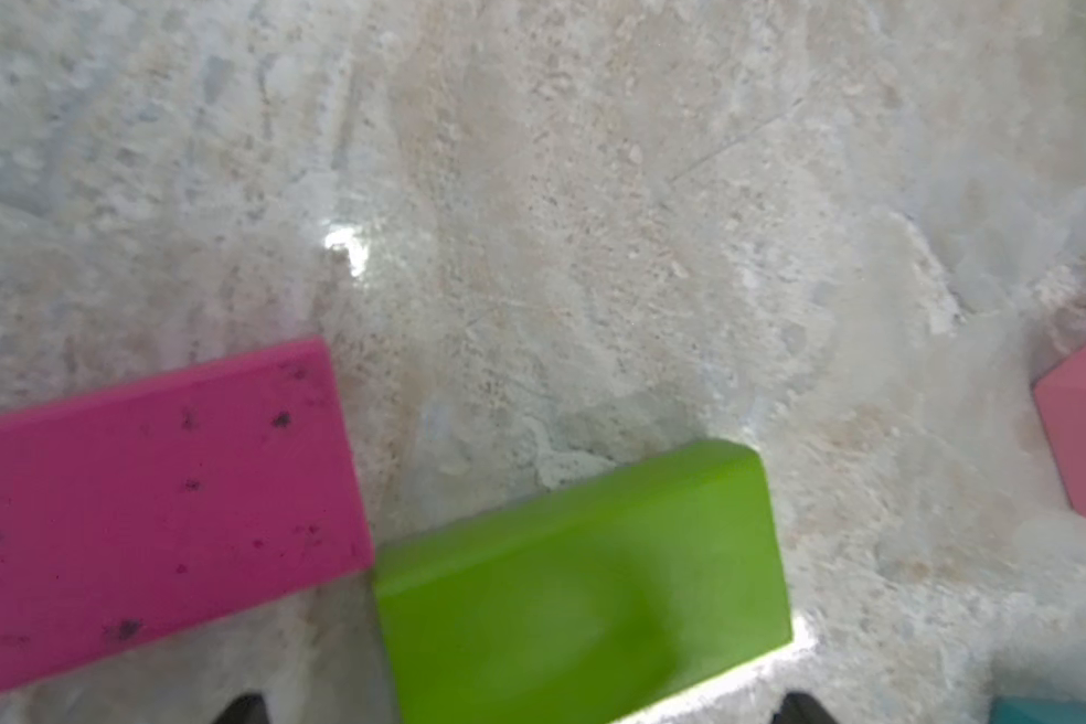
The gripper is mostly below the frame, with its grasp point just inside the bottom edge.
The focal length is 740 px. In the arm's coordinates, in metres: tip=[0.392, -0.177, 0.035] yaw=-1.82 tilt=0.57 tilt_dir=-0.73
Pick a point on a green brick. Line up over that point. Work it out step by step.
Green brick: pixel (576, 616)
Where the gripper would land: (516, 700)
Gap right in the image ≈ 0.009 m
Gap up in the image ≈ 0.009 m
Image right, in the arm's axes = (cos(yaw), sin(yaw)) = (cos(-1.82), sin(-1.82)) = (-0.247, -0.969)
Image up, in the arm's axes = (-sin(yaw), cos(yaw)) = (0.969, -0.247)
Move = gap right × image right + gap up × image up = 0.009 × (-0.247, -0.969) + 0.009 × (0.969, -0.247) = (0.006, -0.011) m
Target = tip + move = (0.392, -0.177) + (0.006, -0.011) = (0.398, -0.188) m
Distance to move = √(0.006² + (-0.011)²) = 0.013 m
Lined up before moving (within 0.02 m)? 0.013 < 0.02, so yes
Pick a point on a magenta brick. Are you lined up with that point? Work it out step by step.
Magenta brick: pixel (54, 532)
Where the gripper would land: (516, 700)
Gap right in the image ≈ -0.055 m
Gap up in the image ≈ 0.025 m
Image right, in the arm's axes = (cos(yaw), sin(yaw)) = (cos(-1.82), sin(-1.82)) = (-0.247, -0.969)
Image up, in the arm's axes = (-sin(yaw), cos(yaw)) = (0.969, -0.247)
Move = gap right × image right + gap up × image up = -0.055 × (-0.247, -0.969) + 0.025 × (0.969, -0.247) = (0.038, 0.047) m
Target = tip + move = (0.392, -0.177) + (0.038, 0.047) = (0.430, -0.130) m
Distance to move = √(0.038² + 0.047²) = 0.060 m
Lined up (within 0.02 m)? 0.060 ≥ 0.02, so no
